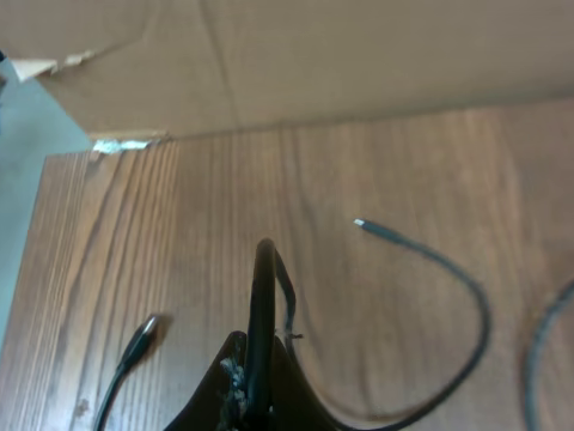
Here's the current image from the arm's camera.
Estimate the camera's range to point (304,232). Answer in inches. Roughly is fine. 13 in
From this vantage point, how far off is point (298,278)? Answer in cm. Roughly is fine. 31 cm
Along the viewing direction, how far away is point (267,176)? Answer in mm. 347 mm
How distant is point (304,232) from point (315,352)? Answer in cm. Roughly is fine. 9 cm
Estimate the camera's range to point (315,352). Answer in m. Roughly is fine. 0.28 m
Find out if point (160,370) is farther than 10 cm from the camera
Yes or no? yes
